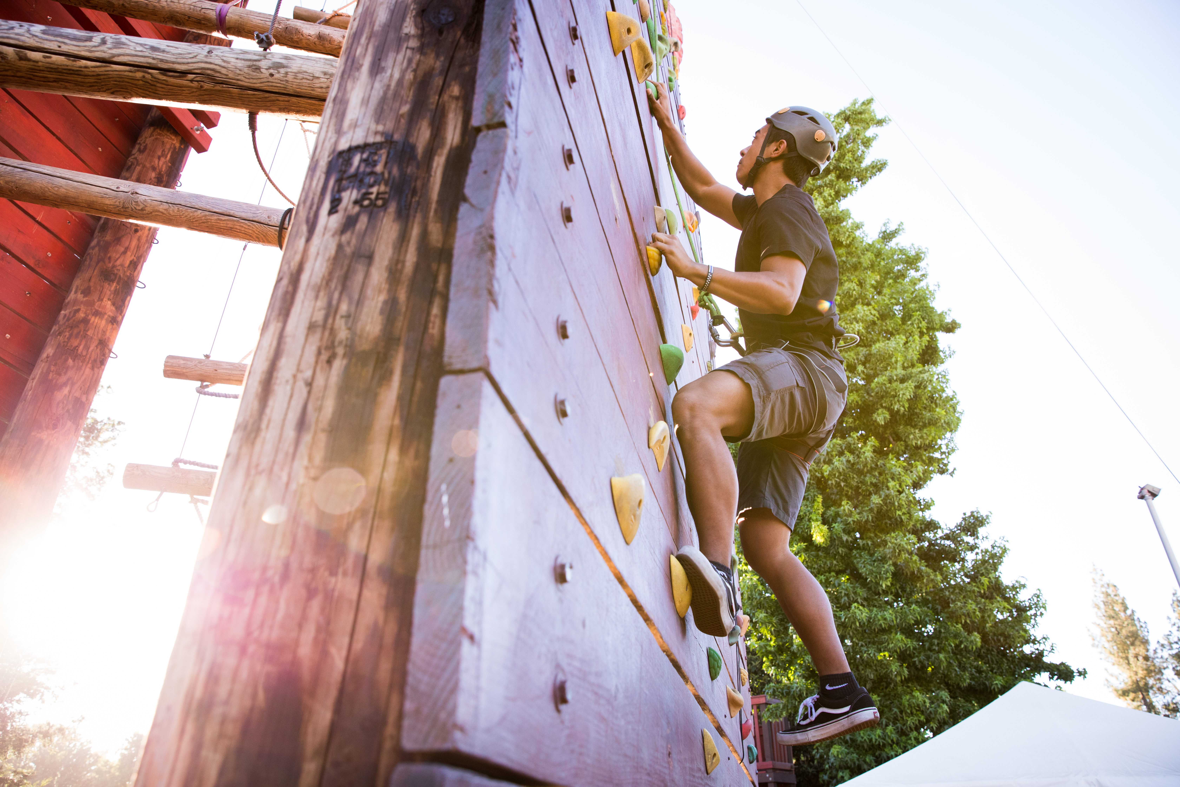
The photo places the surface at <269, 377> at a depth of 971 millimeters.
The camera is separated from the wooden plank at <169, 479> by 4780 millimeters.
Along the camera's viewing axis, the black nike sneaker at <830, 719> is 2090 millimeters out.
The scene depth at the surface at <460, 7> is 1127 millimeters.
